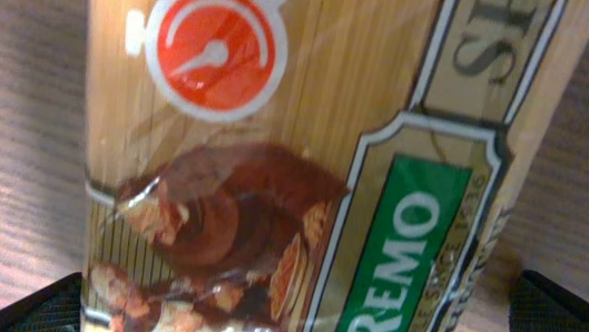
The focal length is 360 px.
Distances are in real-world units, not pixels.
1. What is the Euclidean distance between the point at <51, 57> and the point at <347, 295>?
3.4 inches
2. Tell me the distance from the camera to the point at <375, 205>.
2.3 inches
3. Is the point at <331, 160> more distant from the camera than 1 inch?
yes
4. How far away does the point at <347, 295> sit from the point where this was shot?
2.5 inches
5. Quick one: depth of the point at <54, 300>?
2.9 inches
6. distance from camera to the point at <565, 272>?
4.0 inches
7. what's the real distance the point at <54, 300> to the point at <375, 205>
2.8 inches
